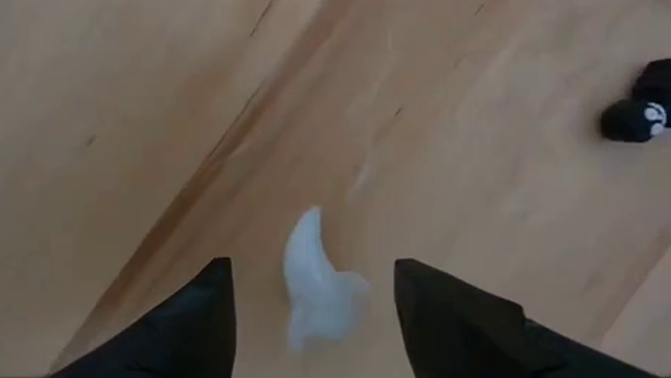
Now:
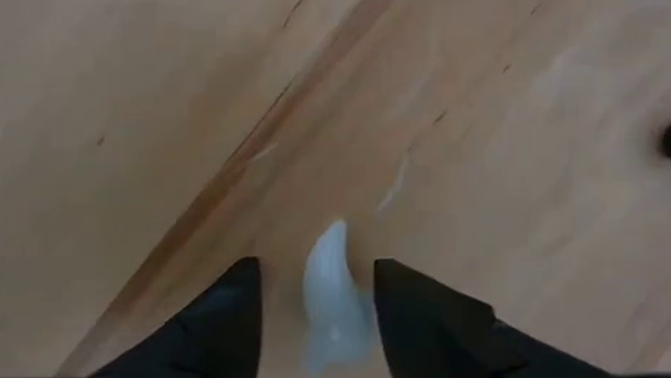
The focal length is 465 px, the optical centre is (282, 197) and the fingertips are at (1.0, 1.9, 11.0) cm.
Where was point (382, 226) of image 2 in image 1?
[353, 210]
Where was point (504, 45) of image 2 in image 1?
[452, 43]
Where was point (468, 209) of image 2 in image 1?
[431, 191]
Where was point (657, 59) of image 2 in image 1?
[588, 55]
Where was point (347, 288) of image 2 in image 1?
[324, 268]
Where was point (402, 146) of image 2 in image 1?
[367, 138]
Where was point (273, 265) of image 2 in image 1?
[249, 257]
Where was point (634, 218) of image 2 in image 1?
[583, 193]
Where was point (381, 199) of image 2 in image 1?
[351, 186]
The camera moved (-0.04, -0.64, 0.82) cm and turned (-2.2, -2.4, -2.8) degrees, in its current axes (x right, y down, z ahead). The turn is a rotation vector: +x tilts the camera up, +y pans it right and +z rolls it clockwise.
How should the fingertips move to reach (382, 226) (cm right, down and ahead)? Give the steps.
Match in image 1: (353, 210)
Lens distortion: small
With the camera's turn undone = (353, 210) rotated by (2.2, 2.4, 2.8) degrees = (373, 196)
Parallax in y = 196 − 226 = -30 px
Pixels from centre = 196 − 197 = -1 px
Depth = (focal length × move down − pixels from centre × move ahead) ÷ parallax = (465 × (-0.64) − (-1) × 0.82) ÷ (-30) = (-297.6 − (-0.82)) ÷ (-30) = -296.78 ÷ (-30) = 9.9 cm
Right of the camera = (x − centre x) × depth ÷ focal length = (382 − 282) × 9.9 ÷ 465 = 2.1 cm
Down from the camera = (y − centre y) × depth ÷ focal length = (226 − 197) × 9.9 ÷ 465 = 0.6 cm
From the fingertips = (right, down, depth) − fingertips = (2.1, 0.6, 9.9) − (1.0, 1.9, 11.0) = (1.1, -1.3, -1.1) cm
Between the fingers? maybe
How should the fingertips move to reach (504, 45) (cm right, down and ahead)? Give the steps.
Match in image 1: (452, 43)
Lens distortion: small
With the camera's turn undone = (452, 43) rotated by (2.2, 2.4, 2.8) degrees = (485, 29)
Parallax in x = 485 − 504 = -19 px
Pixels from centre = 485 − 282 = 203 px
Depth = (focal length × move right − pixels from centre × move ahead) ÷ parallax = (465 × (-0.04) − 203 × 0.82) ÷ (-19) = (-18.6 − 166.46) ÷ (-19) = -185.06 ÷ (-19) = 9.7 cm
Right of the camera = (x − centre x) × depth ÷ focal length = (504 − 282) × 9.7 ÷ 465 = 4.6 cm
Down from the camera = (y − centre y) × depth ÷ focal length = (45 − 197) × 9.7 ÷ 465 = -3.2 cm
From the fingertips = (right, down, depth) − fingertips = (4.6, -3.2, 9.7) − (1.0, 1.9, 11.0) = (3.6, -5.1, -1.3) cm
Between the fingers? no
